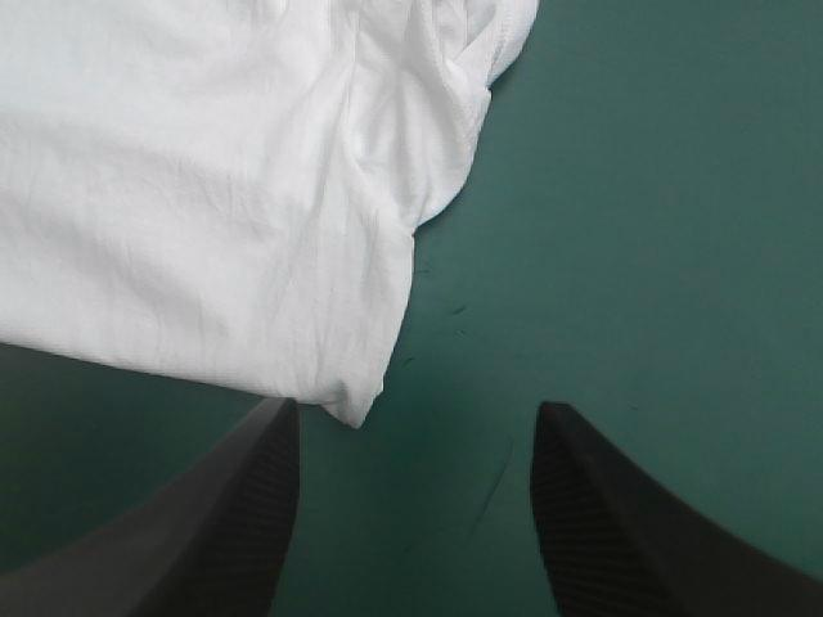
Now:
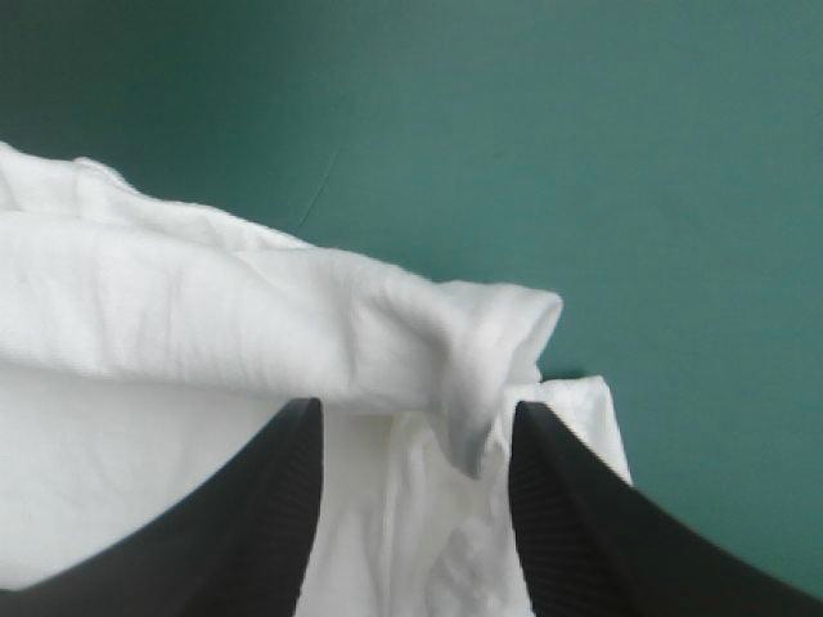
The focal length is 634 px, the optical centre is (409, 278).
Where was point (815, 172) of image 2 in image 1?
out of view
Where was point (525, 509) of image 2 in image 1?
on the gripper
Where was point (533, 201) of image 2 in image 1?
out of view
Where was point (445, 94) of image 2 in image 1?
out of view
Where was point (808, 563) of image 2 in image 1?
[673, 47]
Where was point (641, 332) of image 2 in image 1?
out of view
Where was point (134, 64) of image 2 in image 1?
out of view
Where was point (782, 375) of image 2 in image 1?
out of view
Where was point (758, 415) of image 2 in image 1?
out of view
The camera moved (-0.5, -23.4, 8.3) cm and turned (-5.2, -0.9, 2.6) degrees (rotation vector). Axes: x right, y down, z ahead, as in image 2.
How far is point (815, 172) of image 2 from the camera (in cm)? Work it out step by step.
Same point in image 1: out of view, so can't triangulate
Depth ≈ 20.5 cm
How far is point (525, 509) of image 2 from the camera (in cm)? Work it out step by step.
Same point in image 1: it moves with the camera, so can't triangulate
Depth ≈ 10.9 cm
